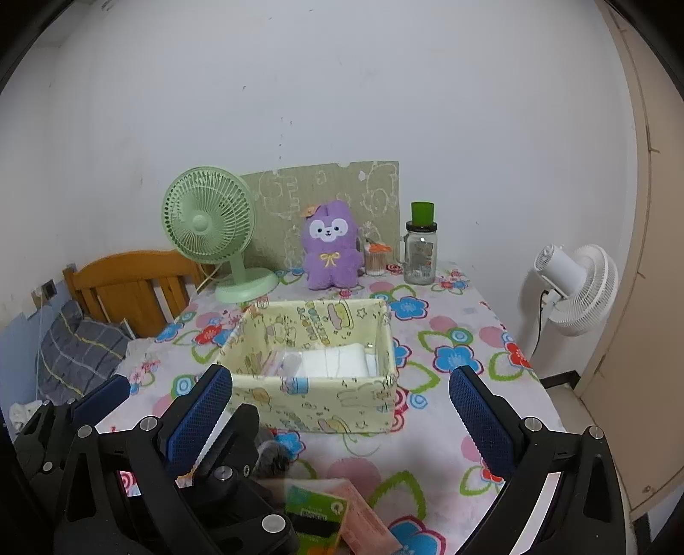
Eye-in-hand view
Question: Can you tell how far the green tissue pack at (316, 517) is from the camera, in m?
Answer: 0.160

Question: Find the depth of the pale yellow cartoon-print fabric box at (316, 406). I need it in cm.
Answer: 24.8

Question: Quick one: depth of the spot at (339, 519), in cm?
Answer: 15.8

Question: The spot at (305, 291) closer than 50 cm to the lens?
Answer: no

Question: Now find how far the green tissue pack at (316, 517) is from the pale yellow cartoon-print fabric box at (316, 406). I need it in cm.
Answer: 11.5

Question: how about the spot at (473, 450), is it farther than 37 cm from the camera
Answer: no

